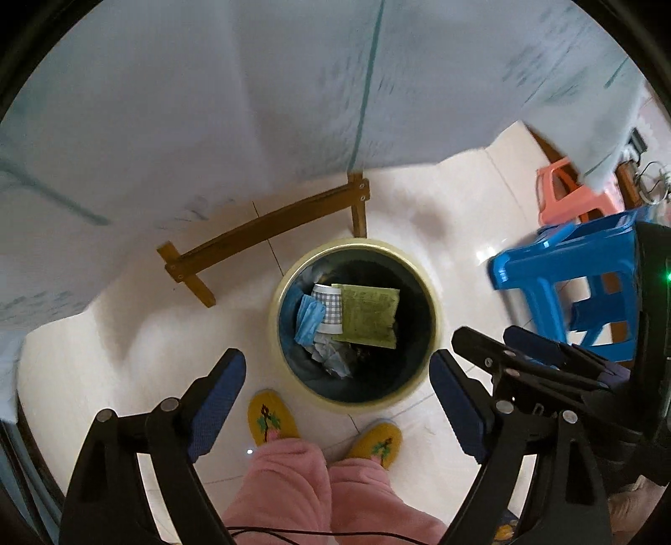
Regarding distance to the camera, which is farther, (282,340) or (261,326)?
(261,326)

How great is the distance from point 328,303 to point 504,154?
85.4 centimetres

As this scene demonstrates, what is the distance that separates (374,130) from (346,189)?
1.198 feet

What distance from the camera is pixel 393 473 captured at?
53.0cm

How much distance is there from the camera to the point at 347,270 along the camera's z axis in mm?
454

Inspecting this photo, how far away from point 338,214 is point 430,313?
1.187 feet

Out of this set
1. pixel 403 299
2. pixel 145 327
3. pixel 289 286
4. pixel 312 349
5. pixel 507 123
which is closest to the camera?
pixel 507 123

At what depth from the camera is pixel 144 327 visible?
53.1cm

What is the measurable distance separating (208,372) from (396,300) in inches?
18.00

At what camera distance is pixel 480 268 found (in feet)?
2.080

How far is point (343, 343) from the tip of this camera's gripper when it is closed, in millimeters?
362

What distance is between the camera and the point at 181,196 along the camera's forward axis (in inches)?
3.46

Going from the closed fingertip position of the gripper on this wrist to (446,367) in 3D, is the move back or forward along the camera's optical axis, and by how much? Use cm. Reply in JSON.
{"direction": "back", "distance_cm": 3.4}

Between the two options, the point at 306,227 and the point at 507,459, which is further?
the point at 306,227

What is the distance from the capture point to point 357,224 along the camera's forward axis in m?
0.562

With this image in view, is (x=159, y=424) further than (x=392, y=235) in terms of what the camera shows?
No

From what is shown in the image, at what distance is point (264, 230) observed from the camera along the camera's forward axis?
1.438 feet

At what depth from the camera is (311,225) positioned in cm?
60.9

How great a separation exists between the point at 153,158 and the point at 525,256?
29.13 inches

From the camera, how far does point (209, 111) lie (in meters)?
0.057

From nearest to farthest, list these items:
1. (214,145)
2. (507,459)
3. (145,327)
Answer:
(507,459), (214,145), (145,327)

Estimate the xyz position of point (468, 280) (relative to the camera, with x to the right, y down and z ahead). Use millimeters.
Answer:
(358, -8, 625)

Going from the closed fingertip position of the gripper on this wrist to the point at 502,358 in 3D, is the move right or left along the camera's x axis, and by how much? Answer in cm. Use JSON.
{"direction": "right", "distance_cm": 8.2}

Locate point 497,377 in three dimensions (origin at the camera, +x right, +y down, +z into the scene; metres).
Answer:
(0.070, 0.040, 0.090)

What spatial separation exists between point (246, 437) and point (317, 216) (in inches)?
20.93

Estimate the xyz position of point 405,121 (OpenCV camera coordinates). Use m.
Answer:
(0.033, -0.075, 0.099)

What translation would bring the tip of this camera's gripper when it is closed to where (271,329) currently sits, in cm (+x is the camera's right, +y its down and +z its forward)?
(-8.0, 2.4, 18.8)
